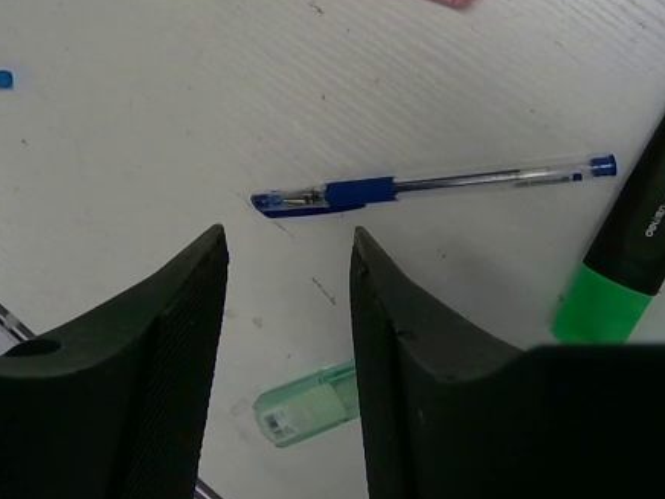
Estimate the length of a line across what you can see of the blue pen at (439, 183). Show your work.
Physical size ≈ 14.7 cm
Edges: (255, 207), (615, 162)
Size in the image = √((615 − 255)² + (207 − 162)²) = 363 px
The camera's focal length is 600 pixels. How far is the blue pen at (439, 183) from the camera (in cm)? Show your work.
Distance = focal length × physical size ÷ size in the image = 600 × 14.7 ÷ 363 = 24.3 cm
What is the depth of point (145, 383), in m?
0.075
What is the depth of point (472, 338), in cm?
8.1
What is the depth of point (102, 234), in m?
0.313
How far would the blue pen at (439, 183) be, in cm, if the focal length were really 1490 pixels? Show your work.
Distance = focal length × physical size ÷ size in the image = 1490 × 14.7 ÷ 363 = 60.3 cm
